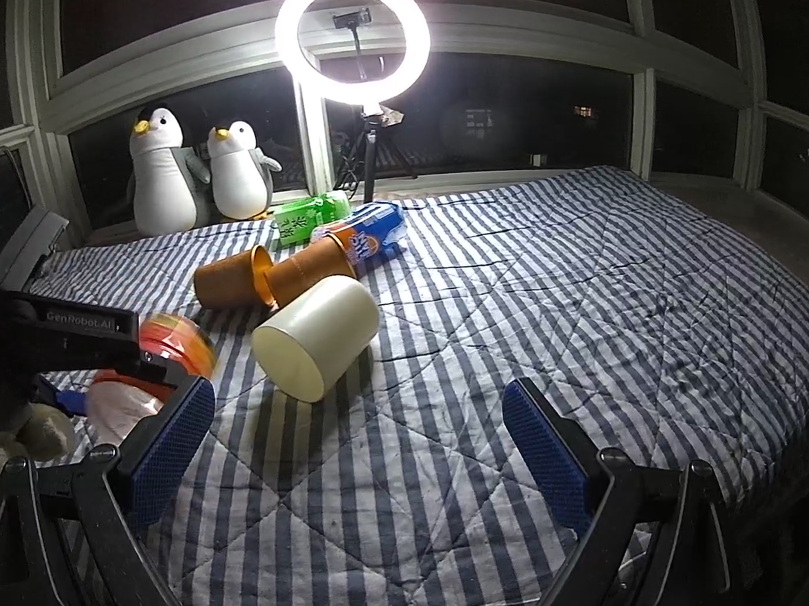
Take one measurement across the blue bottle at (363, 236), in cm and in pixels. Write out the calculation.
Real size ≈ 6.3 cm
Endpoints: (352, 213), (373, 256)
Size in the image = √((373 - 352)² + (256 - 213)²) = 48 px
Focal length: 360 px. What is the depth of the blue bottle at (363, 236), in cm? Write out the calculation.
Distance = focal length × real size / size in the image = 360 × 6.3 / 48 = 47.2 cm
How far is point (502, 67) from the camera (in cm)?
70.3
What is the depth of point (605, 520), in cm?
4.6
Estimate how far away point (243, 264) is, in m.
0.392
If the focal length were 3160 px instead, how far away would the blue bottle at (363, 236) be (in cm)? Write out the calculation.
Distance = focal length × real size / size in the image = 3160 × 6.3 / 48 = 414.8 cm
